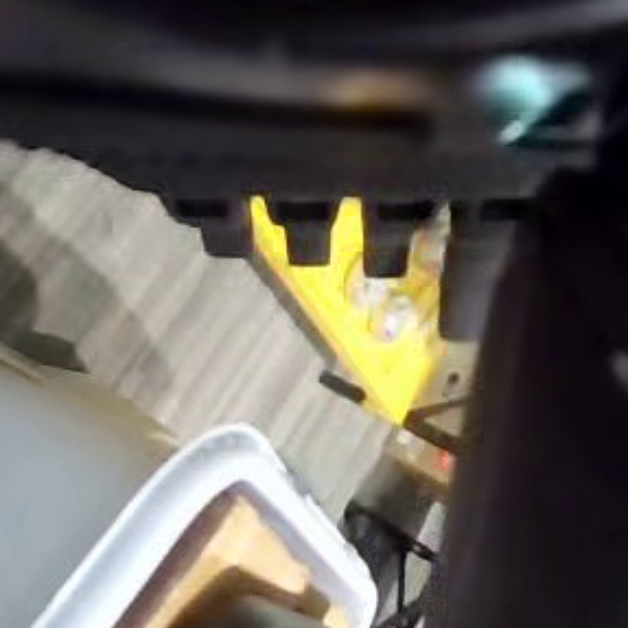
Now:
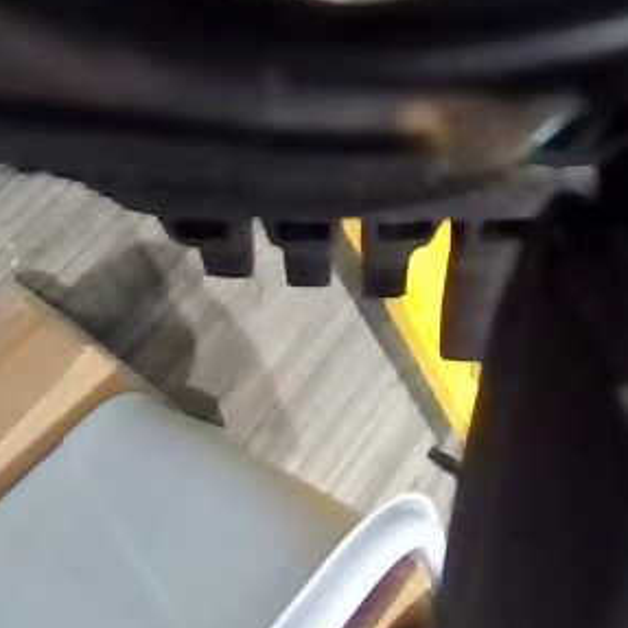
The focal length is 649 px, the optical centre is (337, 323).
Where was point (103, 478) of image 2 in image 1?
out of view
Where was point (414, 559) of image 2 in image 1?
[234, 493]
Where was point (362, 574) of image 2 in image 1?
[170, 515]
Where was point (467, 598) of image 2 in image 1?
on the gripper
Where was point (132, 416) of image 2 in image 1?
out of view
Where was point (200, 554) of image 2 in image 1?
out of view
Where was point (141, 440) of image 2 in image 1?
out of view
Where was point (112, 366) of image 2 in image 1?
out of view
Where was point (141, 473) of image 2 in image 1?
out of view
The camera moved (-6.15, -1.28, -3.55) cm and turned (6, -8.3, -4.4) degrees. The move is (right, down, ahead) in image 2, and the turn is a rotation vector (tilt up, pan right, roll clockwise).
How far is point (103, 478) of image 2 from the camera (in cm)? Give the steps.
In image 1: out of view, so can't triangulate
Estimated depth ≈ 51.0 cm
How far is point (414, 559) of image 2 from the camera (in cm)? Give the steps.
In image 1: (234, 493)
Lens distortion: small
Without the rotation = (234, 493) rotated by (-6, 8.3, 4.4) degrees = (311, 560)
Disparity in x = 311 − 414 = -103 px
Pixels from centre = 311 − 337 = -26 px
Depth = (focal length × move right − pixels from centre × move ahead) / disparity = (649 × (-6.15) − (-26) × (-3.55)) / (-103) = (-3991.35 − 92.3) / (-103) = -4083.65 / (-103) = 39.6 cm
